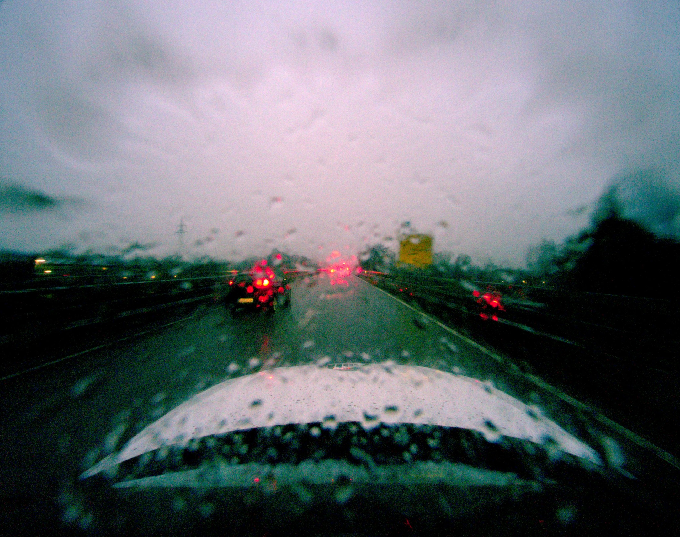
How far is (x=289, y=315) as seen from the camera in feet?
25.5

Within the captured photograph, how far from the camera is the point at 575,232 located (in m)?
22.2

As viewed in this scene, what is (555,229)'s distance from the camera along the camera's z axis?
22.9m

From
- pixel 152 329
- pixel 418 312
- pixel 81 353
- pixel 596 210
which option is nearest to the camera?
pixel 81 353

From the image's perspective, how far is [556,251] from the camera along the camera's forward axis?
23041 mm

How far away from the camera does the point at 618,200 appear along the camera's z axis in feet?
112

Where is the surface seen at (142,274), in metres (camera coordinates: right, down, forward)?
(-13.40, 0.51, 16.88)

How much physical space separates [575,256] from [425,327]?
24.3 metres

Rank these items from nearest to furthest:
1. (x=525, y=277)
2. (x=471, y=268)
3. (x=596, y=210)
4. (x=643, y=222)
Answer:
(x=471, y=268) → (x=525, y=277) → (x=643, y=222) → (x=596, y=210)

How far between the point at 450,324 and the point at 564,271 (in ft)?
76.2

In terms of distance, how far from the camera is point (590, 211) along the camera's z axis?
39691 mm

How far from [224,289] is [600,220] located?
53020 millimetres

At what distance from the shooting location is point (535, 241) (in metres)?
23.9

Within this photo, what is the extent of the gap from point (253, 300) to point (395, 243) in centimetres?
1388

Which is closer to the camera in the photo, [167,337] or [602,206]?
[167,337]

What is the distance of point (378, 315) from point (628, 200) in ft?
153

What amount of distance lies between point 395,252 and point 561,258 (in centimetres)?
1605

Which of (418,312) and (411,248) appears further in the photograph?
(411,248)

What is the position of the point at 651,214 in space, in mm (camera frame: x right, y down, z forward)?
(38994, -6629, 32378)

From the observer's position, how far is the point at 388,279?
1926 cm

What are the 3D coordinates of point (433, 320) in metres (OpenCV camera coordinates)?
(2.52, 1.51, 7.24)

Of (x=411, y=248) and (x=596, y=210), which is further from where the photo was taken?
(x=596, y=210)

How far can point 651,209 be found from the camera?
3238 centimetres
